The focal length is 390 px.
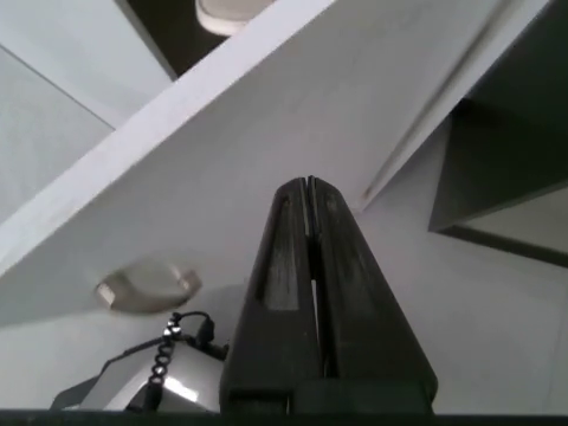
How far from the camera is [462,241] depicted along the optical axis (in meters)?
0.93

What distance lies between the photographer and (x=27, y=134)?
98.2 cm

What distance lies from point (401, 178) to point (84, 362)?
0.92 meters

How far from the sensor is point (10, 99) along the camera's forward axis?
1.00 m

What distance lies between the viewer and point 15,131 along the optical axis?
987mm

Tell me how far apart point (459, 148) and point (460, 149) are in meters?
0.01

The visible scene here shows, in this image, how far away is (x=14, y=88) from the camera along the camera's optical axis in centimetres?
100.7

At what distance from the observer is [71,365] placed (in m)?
0.97

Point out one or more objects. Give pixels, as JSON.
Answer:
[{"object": "door handle", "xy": [146, 288]}]

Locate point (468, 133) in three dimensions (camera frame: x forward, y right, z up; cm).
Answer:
(80.1, 37.9, 16.5)

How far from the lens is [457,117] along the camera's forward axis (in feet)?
2.96

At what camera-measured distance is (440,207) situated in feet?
2.86

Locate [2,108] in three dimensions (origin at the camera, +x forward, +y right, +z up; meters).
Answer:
(1.002, -0.740, 0.276)
